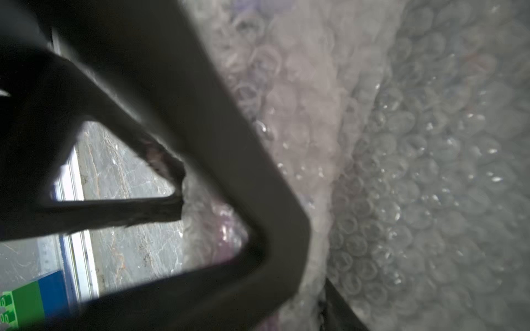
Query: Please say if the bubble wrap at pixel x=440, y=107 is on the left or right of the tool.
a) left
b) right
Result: b
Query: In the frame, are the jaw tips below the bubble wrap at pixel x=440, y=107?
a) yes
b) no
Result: a
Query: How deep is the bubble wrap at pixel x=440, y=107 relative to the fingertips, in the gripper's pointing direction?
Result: 14 mm.
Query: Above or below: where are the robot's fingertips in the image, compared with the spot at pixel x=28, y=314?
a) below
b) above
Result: b
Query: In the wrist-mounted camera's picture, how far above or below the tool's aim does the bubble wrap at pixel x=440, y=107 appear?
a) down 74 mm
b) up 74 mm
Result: b
